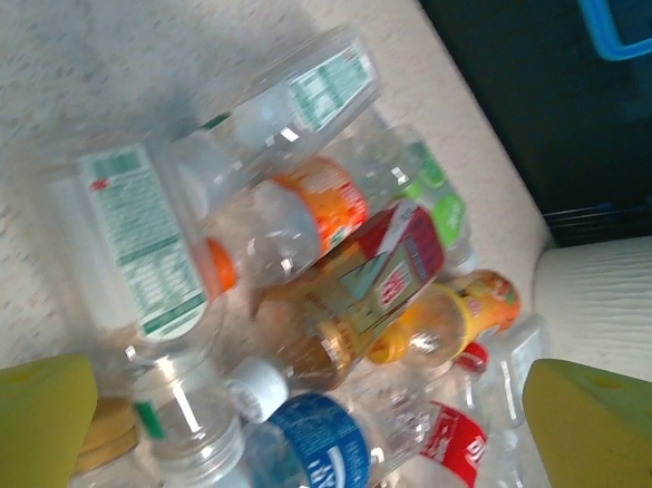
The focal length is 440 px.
Would a stick that only spans the distance from the camera to the green label near 147,243 be long enough to touch the red label near 456,442 from the camera?
No.
An arrow drawn on the photo from the green label near 147,243 to the red label near 456,442 points which way horizontally, left or right?
Right.
To shrink the gap between the red label near 456,442 and the green label near 147,243, which way in the picture should the red label near 456,442 be slid, right or left?
Left.
Suppose one were moved onto the camera's line of sight to the other, both keeping their distances. Which of the red label near 456,442 or the green label near 147,243 would do the blocking?
The green label.
